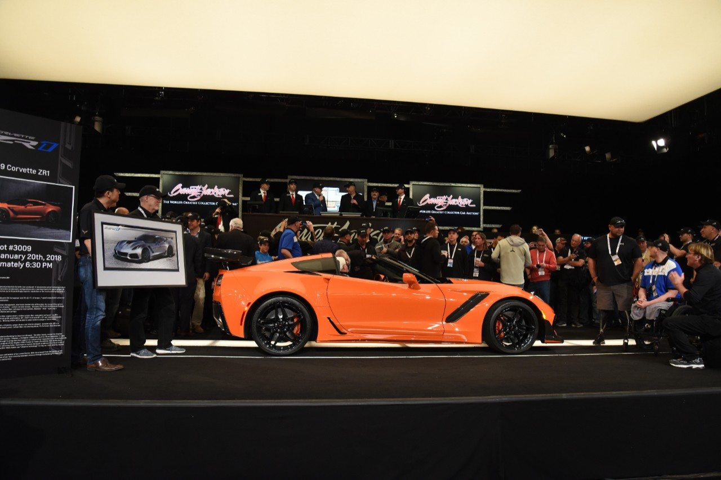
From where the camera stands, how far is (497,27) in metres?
7.31

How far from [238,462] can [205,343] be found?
11.8 ft

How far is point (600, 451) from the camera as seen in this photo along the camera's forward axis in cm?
245

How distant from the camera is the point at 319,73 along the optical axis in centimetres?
929

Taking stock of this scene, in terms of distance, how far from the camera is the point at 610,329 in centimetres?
764

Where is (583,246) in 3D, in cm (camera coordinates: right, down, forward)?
(414, 13, 845)

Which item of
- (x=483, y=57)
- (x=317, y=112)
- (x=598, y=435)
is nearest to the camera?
(x=598, y=435)

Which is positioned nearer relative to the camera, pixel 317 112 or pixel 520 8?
pixel 520 8

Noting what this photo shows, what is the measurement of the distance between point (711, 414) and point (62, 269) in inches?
186

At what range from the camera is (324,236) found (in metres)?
6.82

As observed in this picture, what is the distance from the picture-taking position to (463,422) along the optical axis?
2332mm

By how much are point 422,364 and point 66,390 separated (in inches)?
117

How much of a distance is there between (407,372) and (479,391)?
851mm

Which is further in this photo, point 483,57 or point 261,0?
point 483,57

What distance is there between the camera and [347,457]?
2.25 m

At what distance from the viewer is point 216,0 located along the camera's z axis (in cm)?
672

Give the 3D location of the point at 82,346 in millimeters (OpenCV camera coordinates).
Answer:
(-2590, 992, 4242)

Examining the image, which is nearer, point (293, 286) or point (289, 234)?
point (293, 286)

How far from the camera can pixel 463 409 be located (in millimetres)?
2332

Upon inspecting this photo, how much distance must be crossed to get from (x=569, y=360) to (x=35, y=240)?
5.08 metres

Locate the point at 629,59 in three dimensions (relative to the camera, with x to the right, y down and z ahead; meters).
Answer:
(4.83, -3.24, 8.17)

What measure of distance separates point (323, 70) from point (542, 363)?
7010 mm

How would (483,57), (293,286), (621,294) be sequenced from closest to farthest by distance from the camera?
(293,286)
(621,294)
(483,57)
